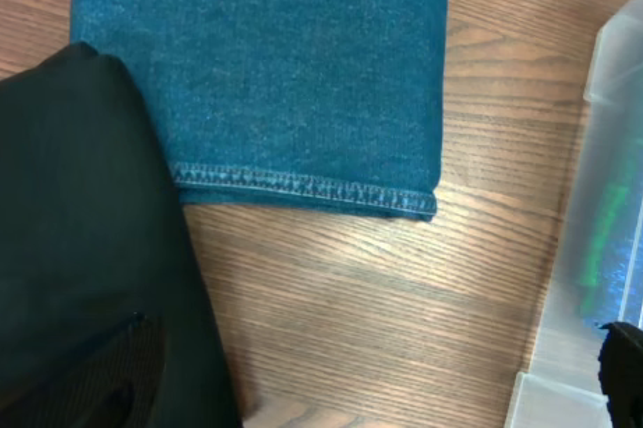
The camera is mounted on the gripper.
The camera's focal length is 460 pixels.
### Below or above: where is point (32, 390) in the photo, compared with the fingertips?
Point (32, 390) appears below the fingertips in the photo.

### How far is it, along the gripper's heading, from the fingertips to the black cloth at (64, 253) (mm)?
111 mm more.

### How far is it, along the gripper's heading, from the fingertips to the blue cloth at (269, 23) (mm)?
202 mm more.

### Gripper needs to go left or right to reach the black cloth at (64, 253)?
That's left.

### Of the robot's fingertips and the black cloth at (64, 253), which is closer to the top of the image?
The black cloth at (64, 253) is closer to the top edge than the robot's fingertips.

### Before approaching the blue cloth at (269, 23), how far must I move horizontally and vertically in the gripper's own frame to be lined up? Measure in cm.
The sideways and vertical offset from the gripper's axis to the blue cloth at (269, 23) is 6.4 cm to the left and 3.8 cm up.

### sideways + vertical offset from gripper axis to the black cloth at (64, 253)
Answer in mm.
Shift 155 mm to the left and 58 mm down.

